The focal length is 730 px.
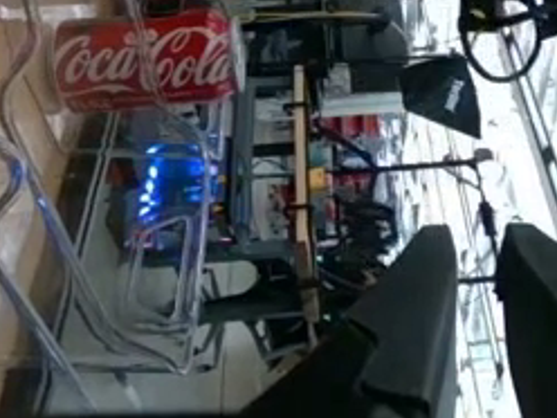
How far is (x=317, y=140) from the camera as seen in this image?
145.07 inches

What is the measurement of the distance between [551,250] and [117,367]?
358mm

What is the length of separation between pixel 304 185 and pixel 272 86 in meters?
0.615

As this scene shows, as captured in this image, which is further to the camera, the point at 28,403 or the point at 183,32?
the point at 183,32

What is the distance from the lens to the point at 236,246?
3.602 m

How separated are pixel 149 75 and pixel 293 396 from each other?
0.437 m

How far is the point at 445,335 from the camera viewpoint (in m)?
0.077

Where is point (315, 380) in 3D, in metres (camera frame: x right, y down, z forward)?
(0.003, 0.015, 0.065)

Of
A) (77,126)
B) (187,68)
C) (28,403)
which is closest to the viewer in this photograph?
(28,403)

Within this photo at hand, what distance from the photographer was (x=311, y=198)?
3570mm

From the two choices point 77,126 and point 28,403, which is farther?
point 77,126

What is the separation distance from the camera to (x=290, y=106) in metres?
3.617

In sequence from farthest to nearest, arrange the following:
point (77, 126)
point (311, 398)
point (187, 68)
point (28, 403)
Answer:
point (77, 126), point (187, 68), point (28, 403), point (311, 398)

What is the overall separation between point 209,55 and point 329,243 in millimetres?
3297

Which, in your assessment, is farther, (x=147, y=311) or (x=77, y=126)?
(x=77, y=126)

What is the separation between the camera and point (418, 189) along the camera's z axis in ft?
13.965

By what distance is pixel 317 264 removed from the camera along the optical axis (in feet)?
12.024

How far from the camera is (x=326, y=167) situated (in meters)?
3.704

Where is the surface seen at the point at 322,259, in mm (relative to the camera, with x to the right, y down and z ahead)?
(233, 250, 3752)

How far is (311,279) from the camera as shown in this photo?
3.569 metres

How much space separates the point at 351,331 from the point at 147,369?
1.173ft

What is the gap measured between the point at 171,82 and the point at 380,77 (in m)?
3.229

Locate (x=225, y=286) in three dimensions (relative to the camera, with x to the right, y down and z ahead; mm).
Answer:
(-243, 375, 3756)
